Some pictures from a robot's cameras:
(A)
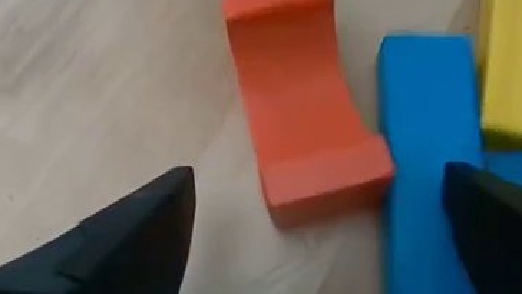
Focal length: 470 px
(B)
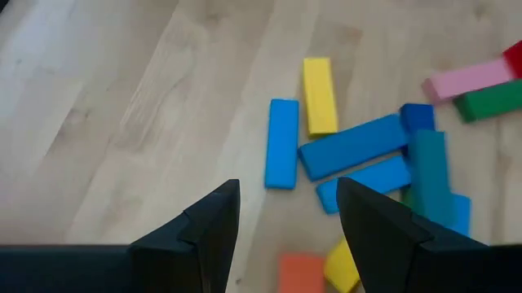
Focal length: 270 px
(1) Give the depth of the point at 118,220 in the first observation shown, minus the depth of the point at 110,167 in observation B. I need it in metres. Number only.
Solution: -0.141
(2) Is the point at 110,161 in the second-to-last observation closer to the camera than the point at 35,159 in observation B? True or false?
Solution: True.
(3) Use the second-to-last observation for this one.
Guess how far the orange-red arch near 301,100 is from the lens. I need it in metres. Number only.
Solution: 0.125
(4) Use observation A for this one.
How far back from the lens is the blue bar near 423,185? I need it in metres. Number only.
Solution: 0.115
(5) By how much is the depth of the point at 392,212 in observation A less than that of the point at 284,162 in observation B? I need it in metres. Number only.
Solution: 0.096
